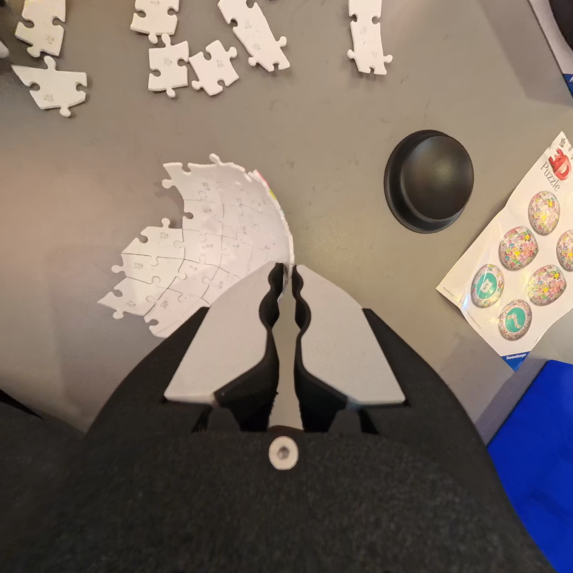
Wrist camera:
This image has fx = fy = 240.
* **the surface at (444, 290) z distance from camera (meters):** 0.240
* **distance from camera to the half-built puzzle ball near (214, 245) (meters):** 0.184
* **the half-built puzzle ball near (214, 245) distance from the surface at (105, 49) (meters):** 0.149
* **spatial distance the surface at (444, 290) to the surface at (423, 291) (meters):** 0.023
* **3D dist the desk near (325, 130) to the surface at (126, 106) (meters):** 0.150
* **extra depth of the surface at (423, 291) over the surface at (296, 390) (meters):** 0.160
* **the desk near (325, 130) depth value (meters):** 0.201
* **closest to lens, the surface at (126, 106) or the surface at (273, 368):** surface at (273, 368)
